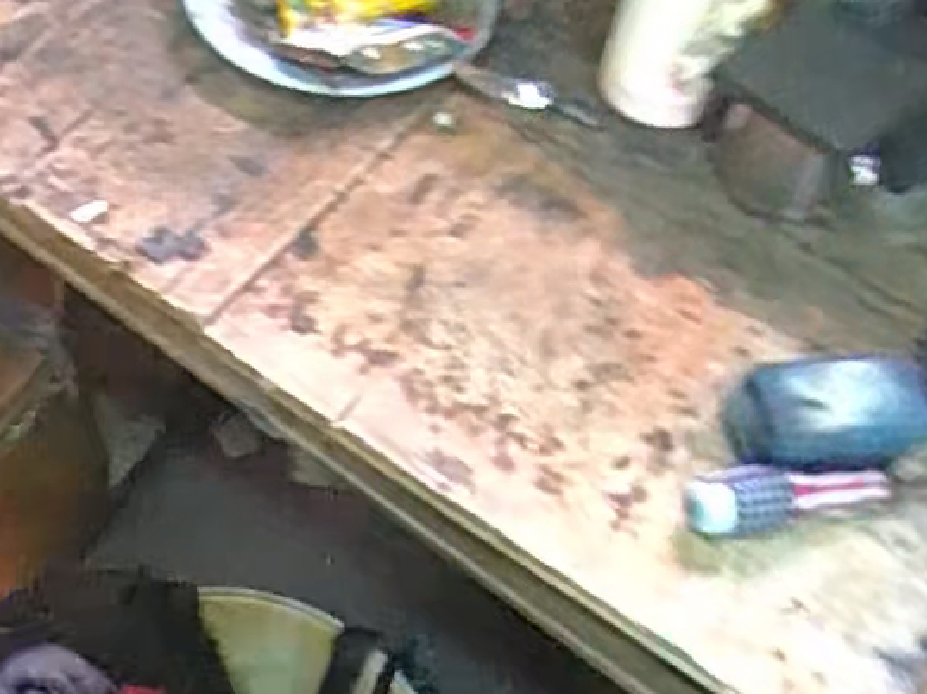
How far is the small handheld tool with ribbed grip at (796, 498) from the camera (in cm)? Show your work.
Opposite edges: (682, 509), (892, 482)
Real size ≈ 10.2 cm
Apparent size = √((892 − 682)² + (509 − 482)²) = 212 px
Focal length ≈ 1160 px
Depth = focal length × real size / apparent size = 1160 × 10.2 / 212 = 55.8 cm
